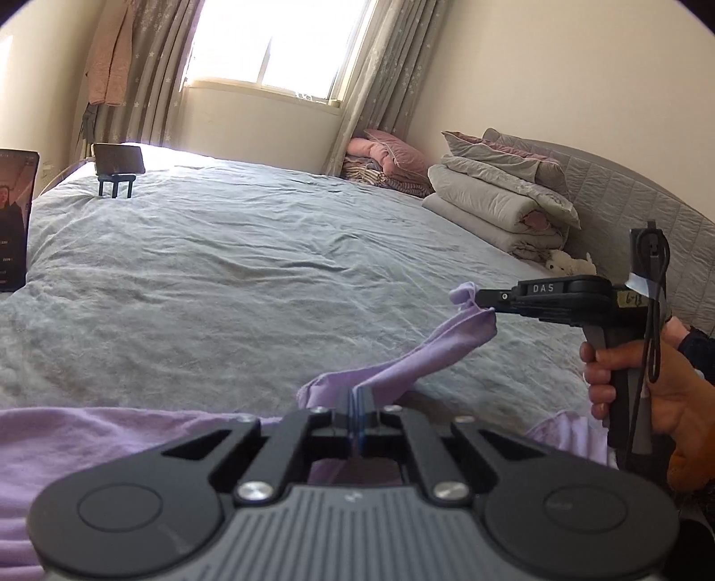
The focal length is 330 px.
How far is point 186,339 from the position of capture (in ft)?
0.883

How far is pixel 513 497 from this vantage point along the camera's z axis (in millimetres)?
55

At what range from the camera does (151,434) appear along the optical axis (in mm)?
174

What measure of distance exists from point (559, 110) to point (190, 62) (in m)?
2.417

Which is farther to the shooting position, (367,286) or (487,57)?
(487,57)

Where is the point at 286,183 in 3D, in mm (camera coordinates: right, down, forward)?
(-236, -471, 1124)

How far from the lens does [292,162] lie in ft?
8.010

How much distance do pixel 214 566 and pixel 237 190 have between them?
3.099 ft

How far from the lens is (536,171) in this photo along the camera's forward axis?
3.910 feet

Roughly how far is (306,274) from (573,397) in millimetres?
412

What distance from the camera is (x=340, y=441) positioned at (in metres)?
0.097

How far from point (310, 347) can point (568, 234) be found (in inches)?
64.17

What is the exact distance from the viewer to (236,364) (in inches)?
10.51

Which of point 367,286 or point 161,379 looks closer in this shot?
point 161,379

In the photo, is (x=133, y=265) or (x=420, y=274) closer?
(x=133, y=265)

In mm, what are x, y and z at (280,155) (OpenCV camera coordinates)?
(-560, -1249, 2368)

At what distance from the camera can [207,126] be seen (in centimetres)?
198.3

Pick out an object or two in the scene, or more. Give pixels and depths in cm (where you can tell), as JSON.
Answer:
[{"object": "wide bed", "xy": [224, 277], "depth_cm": 38.7}, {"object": "lilac garment", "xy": [429, 353]}]
